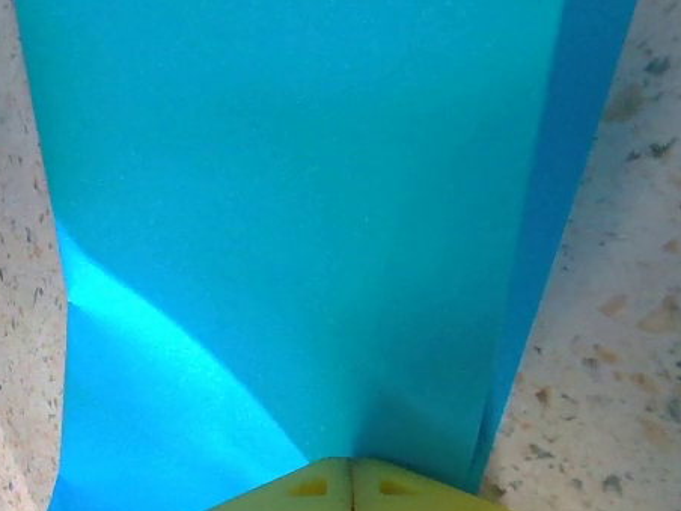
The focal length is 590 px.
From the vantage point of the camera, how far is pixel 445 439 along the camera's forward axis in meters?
0.081

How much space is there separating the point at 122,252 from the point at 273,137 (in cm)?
4.9

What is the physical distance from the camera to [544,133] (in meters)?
0.068

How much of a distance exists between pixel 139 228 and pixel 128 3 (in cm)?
4.2

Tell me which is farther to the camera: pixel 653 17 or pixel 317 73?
pixel 317 73

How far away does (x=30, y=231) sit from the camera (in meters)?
0.165

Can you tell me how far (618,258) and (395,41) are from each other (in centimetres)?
3.9

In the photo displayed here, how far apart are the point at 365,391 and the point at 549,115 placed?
47mm

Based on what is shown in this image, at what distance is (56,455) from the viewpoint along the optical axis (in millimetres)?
171

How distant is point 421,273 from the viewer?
80 millimetres

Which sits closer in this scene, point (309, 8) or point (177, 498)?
point (309, 8)

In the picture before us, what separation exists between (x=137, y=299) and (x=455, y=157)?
7.7 cm

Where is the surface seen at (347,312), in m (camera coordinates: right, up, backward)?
(0.001, -0.009, -0.089)

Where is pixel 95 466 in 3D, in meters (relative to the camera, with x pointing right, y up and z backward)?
(-0.059, -0.051, -0.142)

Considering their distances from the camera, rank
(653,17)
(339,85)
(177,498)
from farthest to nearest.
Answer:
(177,498) → (339,85) → (653,17)

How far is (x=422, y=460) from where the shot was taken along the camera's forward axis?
84 millimetres

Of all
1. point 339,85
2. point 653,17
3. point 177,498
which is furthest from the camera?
point 177,498

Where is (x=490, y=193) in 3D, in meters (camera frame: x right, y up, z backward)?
(0.019, 0.008, -0.073)

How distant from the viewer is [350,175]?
0.279 ft

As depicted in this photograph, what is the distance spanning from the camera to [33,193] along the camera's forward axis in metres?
0.161

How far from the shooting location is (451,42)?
73 millimetres
